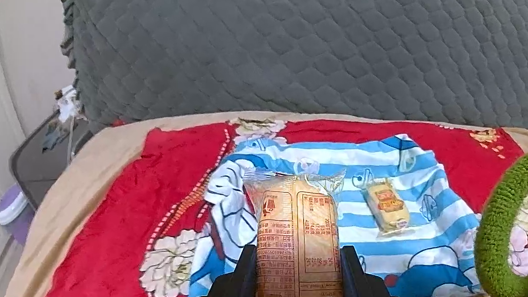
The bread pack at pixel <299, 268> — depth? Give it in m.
Its depth is about 0.107 meters.
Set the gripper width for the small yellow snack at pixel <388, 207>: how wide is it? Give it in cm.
Looks like 4.2 centimeters.
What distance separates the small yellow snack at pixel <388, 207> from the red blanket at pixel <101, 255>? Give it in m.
~0.381 meters
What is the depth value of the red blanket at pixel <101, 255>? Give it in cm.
27.1 centimeters or so.
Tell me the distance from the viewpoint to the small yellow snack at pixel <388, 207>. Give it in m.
I'd estimate 0.329 meters.
